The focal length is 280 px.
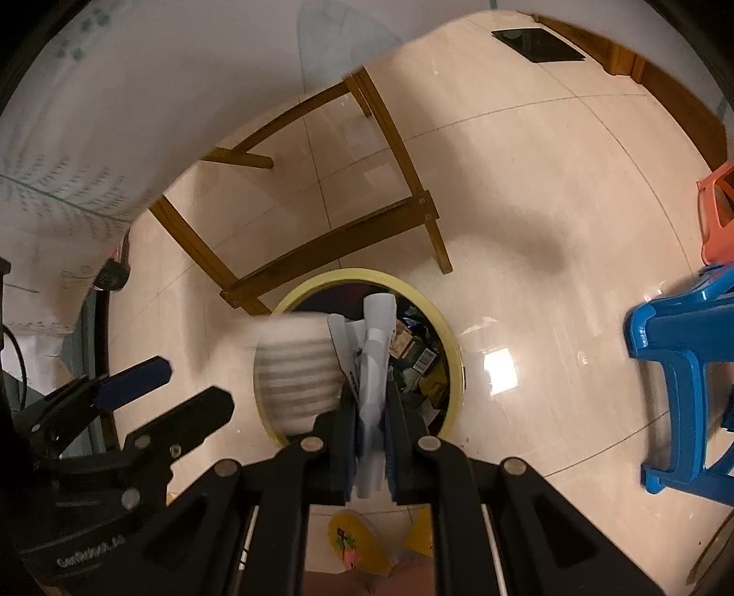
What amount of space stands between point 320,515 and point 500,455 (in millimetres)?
409

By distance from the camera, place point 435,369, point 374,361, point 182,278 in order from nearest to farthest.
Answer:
point 374,361 → point 435,369 → point 182,278

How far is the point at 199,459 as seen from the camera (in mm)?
679

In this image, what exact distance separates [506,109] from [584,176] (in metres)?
0.258

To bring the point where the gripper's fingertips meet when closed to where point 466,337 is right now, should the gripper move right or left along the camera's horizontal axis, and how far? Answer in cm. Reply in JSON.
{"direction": "right", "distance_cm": 17.3}

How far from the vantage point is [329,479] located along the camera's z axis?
0.069 m

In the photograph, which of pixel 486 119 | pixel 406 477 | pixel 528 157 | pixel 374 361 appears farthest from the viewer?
pixel 486 119

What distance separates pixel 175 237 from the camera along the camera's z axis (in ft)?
1.314

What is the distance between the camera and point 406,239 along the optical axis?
0.540m

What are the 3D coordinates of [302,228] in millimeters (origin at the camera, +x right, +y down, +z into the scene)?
(-159, -213, 645)

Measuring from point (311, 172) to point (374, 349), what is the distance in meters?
0.705

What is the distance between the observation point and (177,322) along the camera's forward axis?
2.615 feet

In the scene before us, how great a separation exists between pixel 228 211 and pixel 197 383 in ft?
1.773

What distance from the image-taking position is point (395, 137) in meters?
0.313

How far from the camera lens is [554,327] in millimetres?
418

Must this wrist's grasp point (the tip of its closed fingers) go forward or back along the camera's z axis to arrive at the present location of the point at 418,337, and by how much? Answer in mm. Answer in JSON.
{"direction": "forward", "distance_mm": 261}

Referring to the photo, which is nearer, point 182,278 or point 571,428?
point 571,428

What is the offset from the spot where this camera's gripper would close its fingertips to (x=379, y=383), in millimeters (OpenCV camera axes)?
(3, -13, -31)

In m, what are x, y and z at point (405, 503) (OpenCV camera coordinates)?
(0.010, 0.052, 0.066)

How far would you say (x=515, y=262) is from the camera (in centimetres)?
45.8

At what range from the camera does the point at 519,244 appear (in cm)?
45.9

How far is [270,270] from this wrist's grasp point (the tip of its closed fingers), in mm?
380

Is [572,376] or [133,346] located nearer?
[572,376]

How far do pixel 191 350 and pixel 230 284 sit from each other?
412 millimetres

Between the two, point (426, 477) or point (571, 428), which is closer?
point (426, 477)

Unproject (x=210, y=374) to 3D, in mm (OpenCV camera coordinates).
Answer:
(-445, 166, 694)

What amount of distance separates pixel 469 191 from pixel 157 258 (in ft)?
3.937
